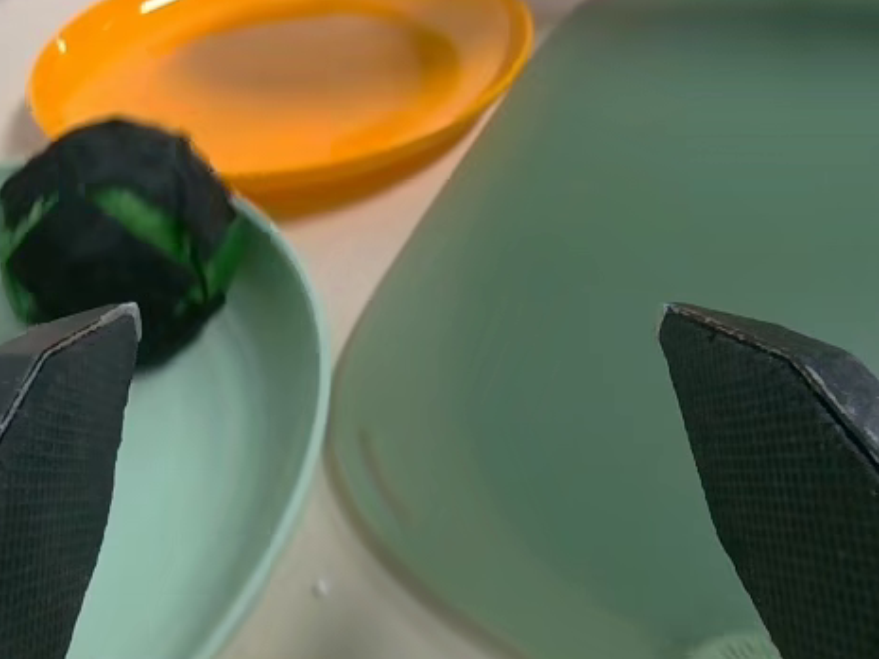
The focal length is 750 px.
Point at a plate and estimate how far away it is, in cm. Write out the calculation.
Pixel: (312, 78)
Endpoints: (39, 121), (530, 23)
Apparent size = √((530 - 39)² + (121 - 23)²) = 501 px
True size ≈ 18.6 cm
Distance = focal length × true size / apparent size = 750 × 18.6 / 501 = 27.8 cm
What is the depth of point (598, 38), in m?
0.298
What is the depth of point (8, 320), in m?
0.209
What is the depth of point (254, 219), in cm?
19.8
